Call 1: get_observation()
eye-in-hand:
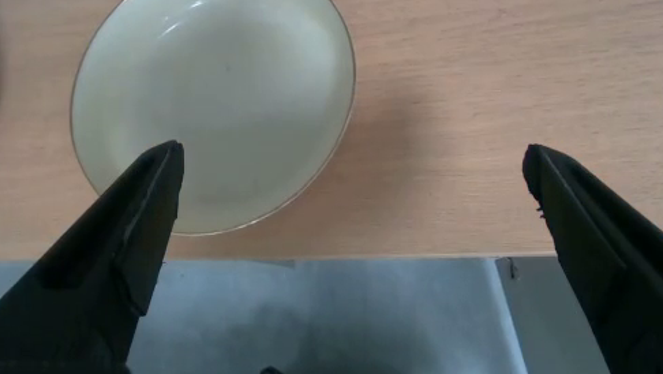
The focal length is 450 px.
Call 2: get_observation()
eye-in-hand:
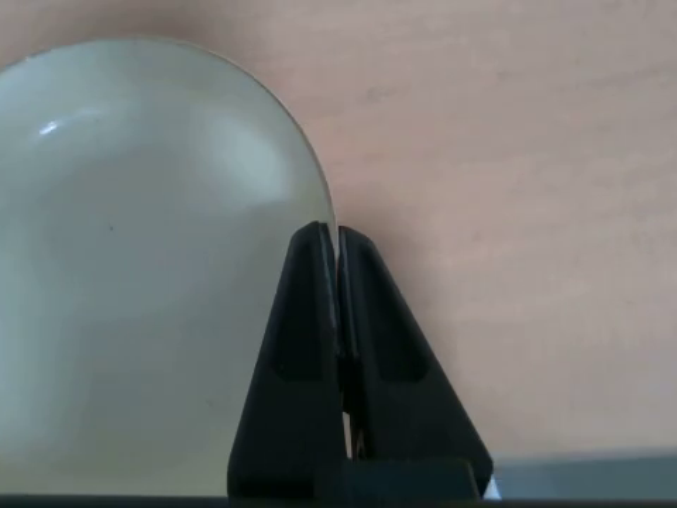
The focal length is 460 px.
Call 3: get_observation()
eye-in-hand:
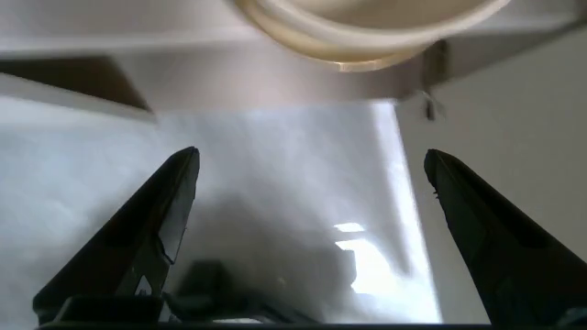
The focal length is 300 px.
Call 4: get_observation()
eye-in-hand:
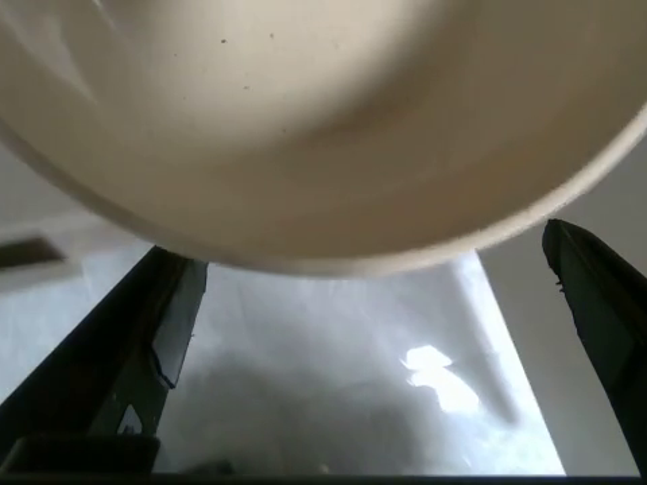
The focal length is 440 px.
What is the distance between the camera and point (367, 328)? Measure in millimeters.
Somewhere near 557 millimetres.
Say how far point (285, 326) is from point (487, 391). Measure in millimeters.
I'd say 277 millimetres.
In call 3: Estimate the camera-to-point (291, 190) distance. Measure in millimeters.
Point (291, 190) sits about 591 millimetres away.
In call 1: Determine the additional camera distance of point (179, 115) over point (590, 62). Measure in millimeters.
29 millimetres behind.
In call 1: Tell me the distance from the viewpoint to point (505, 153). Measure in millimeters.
Roughly 184 millimetres.
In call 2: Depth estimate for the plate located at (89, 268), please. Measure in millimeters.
142 millimetres or so.
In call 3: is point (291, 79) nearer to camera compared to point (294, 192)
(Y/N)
Y
